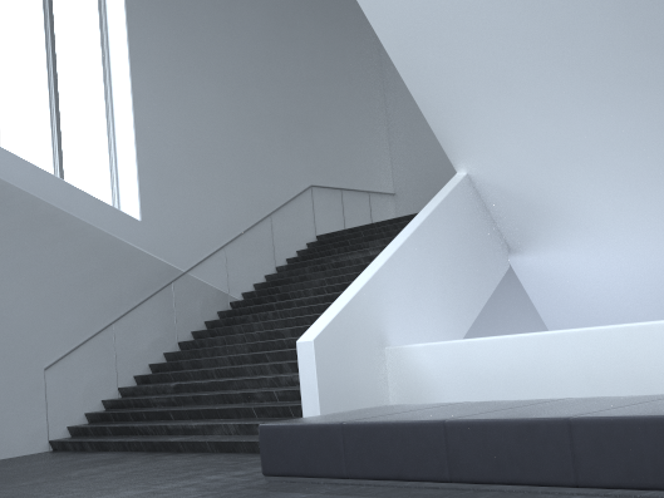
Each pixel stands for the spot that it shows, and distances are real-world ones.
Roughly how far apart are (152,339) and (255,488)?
10.2 m

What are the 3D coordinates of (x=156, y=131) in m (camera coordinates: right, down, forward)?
(-3.22, -2.17, 20.57)

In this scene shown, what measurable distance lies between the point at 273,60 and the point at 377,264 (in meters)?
10.3

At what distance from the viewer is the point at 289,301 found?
1948 centimetres

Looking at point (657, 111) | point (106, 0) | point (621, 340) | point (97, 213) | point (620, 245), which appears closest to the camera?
point (621, 340)

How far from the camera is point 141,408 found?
58.5ft

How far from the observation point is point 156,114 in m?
20.6

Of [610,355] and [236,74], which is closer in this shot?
[610,355]

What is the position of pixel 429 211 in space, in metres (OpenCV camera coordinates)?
(1.44, -0.55, 16.24)

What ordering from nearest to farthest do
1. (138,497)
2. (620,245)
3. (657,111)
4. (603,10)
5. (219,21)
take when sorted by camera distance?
(138,497)
(603,10)
(657,111)
(620,245)
(219,21)

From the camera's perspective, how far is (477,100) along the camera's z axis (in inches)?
618

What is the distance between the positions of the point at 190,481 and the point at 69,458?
518 cm

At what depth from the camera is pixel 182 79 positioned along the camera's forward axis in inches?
839

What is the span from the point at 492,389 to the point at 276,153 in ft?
38.3

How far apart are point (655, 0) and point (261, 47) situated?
12801 millimetres

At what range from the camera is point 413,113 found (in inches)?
1039

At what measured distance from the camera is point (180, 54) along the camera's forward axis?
21.4 metres

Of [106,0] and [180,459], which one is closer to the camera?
[180,459]

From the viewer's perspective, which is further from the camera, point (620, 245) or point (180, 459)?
point (620, 245)

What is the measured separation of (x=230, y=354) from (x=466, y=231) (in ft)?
14.4

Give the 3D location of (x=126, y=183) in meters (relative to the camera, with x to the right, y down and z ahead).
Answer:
(-3.68, -1.18, 20.19)

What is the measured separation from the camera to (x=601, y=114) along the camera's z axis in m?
14.2

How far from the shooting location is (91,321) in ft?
61.6
